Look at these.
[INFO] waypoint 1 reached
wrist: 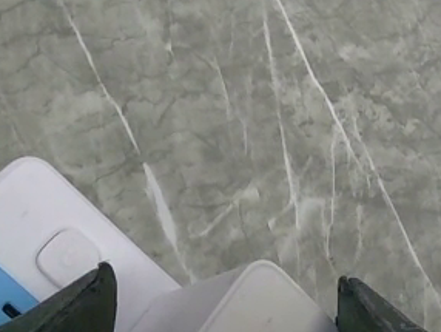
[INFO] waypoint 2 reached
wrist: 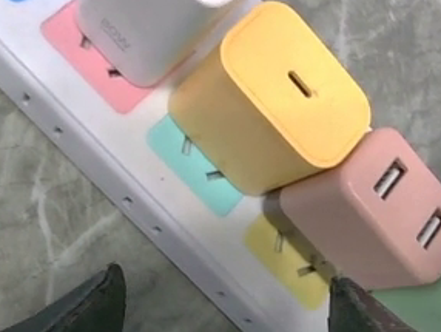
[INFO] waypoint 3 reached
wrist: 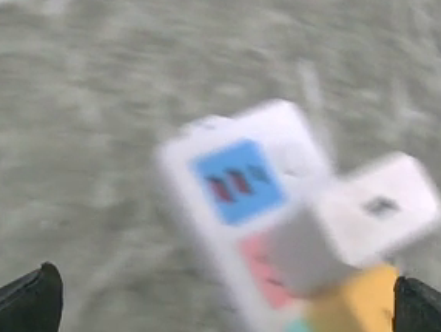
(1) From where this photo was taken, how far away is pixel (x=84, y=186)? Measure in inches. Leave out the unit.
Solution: 11.3
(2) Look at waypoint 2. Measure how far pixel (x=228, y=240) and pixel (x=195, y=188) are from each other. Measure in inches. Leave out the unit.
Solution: 0.7
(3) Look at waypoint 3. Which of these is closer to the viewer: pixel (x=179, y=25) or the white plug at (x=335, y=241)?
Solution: white plug at (x=335, y=241)
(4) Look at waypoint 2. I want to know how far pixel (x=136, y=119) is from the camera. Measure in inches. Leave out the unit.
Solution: 7.1
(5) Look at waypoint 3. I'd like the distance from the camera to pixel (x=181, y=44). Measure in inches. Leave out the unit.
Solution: 13.2
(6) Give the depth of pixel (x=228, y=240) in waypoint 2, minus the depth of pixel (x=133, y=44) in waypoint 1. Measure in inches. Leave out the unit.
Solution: -2.4
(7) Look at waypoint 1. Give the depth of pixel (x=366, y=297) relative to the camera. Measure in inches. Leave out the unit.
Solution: 4.9
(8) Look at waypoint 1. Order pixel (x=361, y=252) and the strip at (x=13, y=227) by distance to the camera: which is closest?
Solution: strip at (x=13, y=227)
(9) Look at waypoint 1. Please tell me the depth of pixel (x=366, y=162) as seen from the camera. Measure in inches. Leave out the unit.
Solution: 11.0
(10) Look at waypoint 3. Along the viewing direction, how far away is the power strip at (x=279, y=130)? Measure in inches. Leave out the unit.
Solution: 11.6
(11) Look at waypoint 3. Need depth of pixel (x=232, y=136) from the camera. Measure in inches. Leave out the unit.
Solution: 11.2
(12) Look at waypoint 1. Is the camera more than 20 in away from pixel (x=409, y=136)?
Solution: no
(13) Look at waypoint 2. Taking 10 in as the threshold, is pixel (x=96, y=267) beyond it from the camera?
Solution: no
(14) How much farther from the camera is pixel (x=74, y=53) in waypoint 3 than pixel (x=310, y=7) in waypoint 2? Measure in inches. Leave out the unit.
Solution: 2.5
